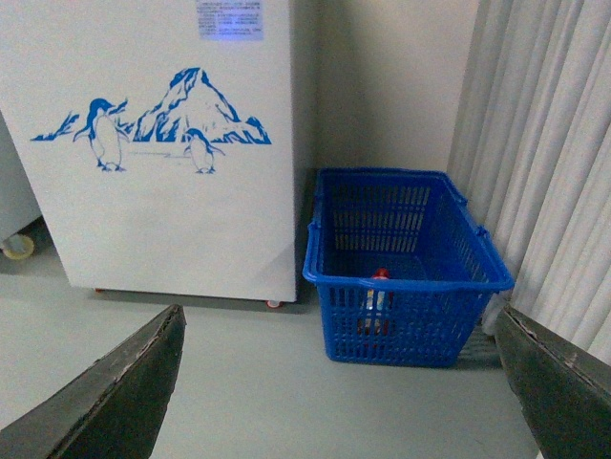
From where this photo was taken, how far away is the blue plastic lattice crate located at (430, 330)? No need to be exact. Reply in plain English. I'd say 702 mm.
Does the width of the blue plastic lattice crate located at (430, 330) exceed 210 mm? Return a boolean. True
